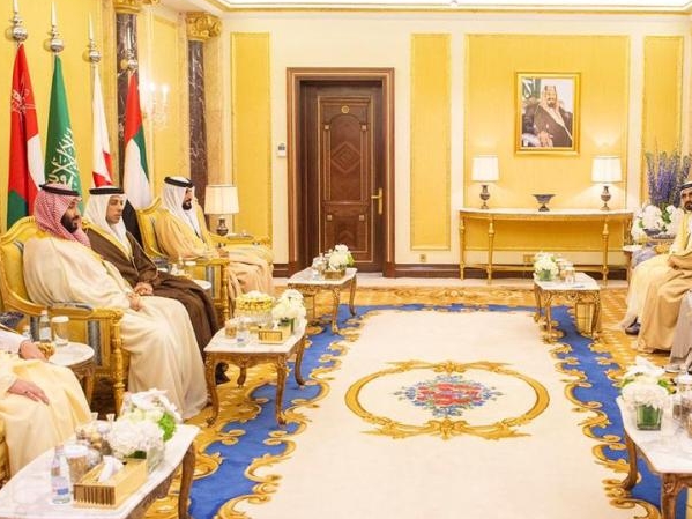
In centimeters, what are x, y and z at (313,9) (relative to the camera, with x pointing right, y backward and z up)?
(-43, -1248, 338)

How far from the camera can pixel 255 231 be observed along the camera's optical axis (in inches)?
515

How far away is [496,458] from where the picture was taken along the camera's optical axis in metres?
5.42

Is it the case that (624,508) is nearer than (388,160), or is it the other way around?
(624,508)

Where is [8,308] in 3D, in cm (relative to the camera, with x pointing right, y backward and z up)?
(-229, -629, -33)

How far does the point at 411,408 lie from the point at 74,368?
7.70 ft

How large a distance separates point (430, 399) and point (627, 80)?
7546 mm

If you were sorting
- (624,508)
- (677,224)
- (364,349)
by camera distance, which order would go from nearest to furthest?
(624,508) → (364,349) → (677,224)

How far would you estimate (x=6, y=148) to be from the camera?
7.60 metres

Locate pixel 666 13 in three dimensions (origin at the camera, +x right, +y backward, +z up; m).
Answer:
(4.33, -12.26, 3.33)

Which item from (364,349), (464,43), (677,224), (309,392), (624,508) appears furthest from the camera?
(464,43)

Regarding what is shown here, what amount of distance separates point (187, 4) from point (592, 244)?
249 inches

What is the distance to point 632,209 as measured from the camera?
12.6m

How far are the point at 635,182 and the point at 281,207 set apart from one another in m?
5.01

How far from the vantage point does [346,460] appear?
541cm

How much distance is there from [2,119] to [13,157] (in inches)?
27.8

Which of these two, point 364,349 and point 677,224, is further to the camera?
point 677,224

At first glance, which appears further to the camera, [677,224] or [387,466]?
[677,224]

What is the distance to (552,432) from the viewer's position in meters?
5.89

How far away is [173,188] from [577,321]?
14.4 ft

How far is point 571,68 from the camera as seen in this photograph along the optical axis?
12.6 m

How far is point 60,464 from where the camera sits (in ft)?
11.3

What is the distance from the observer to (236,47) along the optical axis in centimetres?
1276
